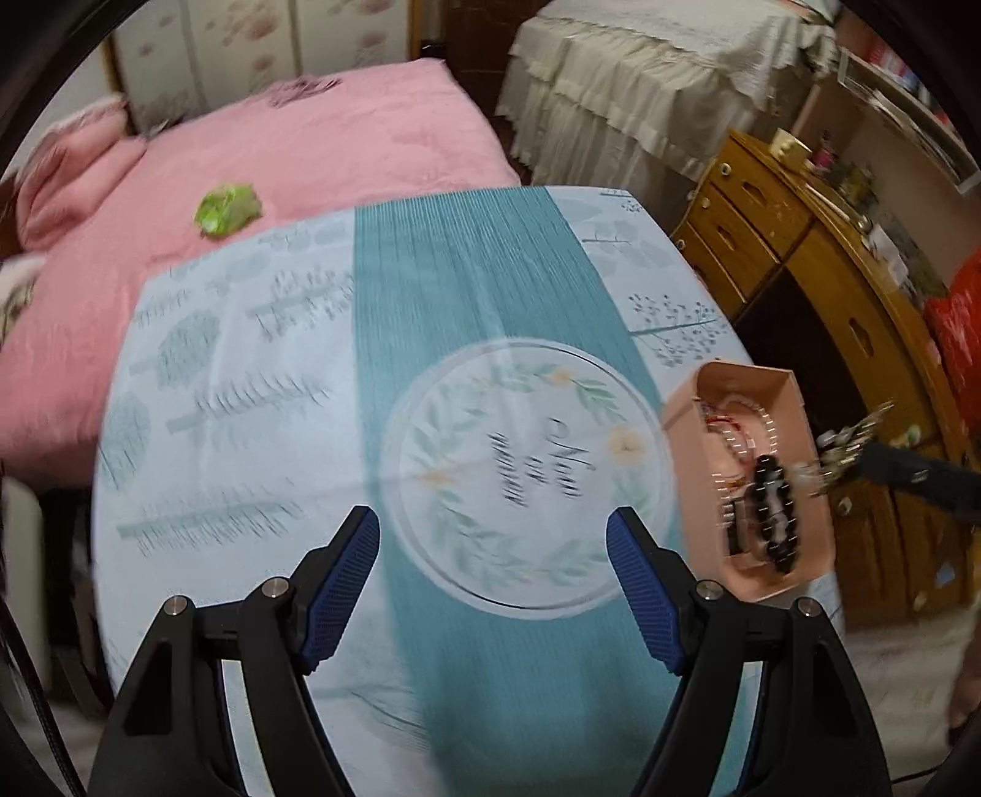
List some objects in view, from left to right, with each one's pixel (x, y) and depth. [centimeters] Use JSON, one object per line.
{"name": "green plastic bag", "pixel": [225, 209], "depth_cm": 47.4}
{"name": "pink storage box", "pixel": [698, 453], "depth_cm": 22.3}

